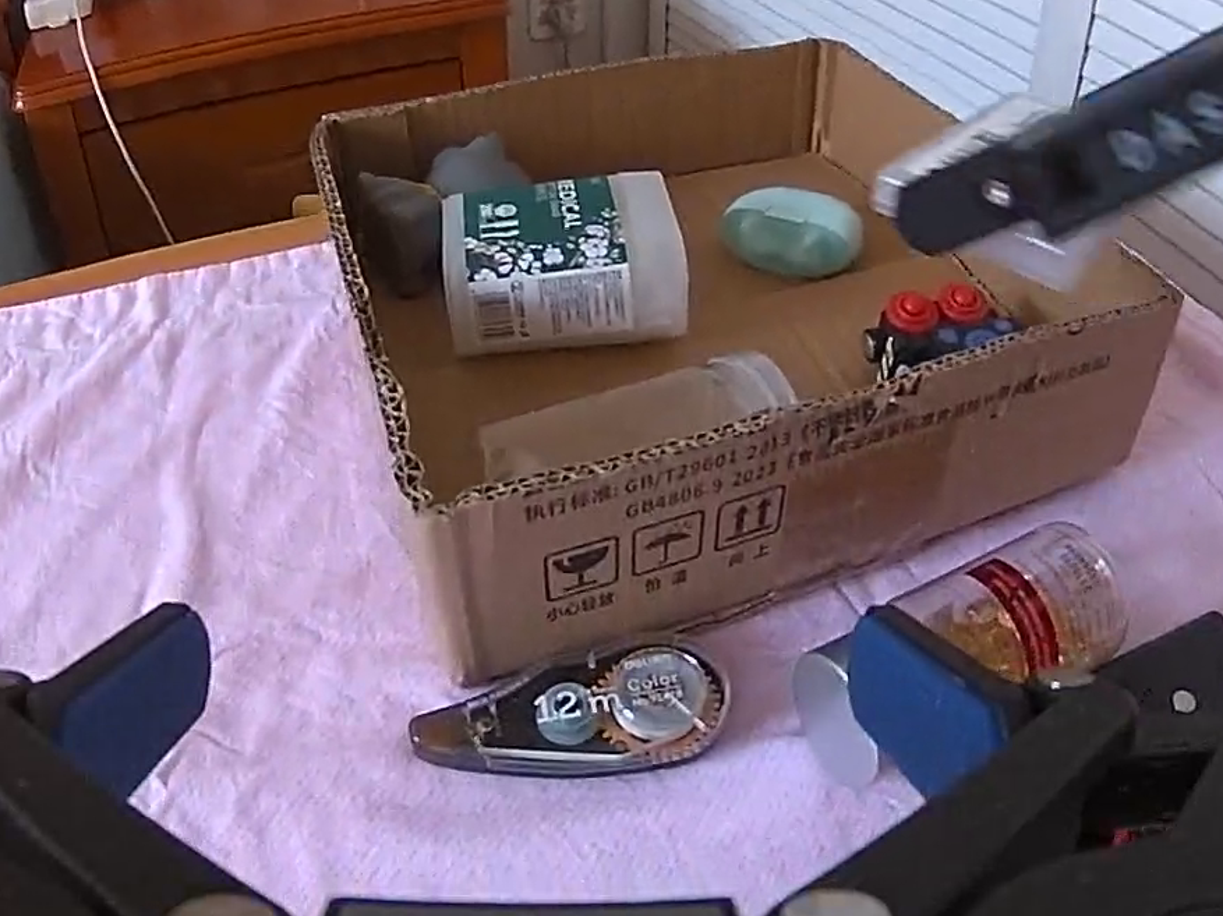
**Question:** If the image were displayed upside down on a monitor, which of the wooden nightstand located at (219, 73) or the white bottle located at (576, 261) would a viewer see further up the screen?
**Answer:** the white bottle

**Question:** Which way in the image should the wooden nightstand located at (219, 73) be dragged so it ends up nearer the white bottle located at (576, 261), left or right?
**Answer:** right

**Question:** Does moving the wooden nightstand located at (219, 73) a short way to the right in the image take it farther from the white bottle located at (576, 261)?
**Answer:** no

